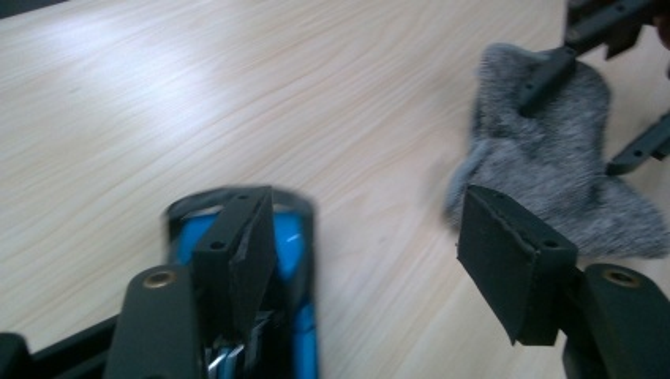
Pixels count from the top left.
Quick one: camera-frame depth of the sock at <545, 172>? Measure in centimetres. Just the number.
19.1
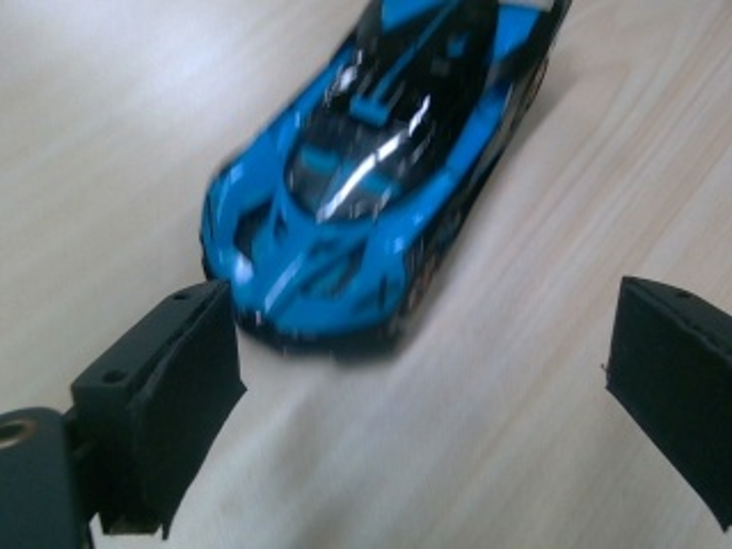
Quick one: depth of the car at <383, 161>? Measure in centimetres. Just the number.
13.9
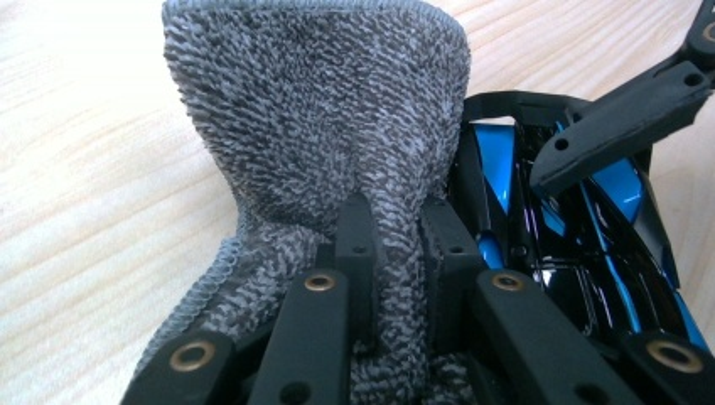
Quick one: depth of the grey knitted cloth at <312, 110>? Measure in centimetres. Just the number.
8.5
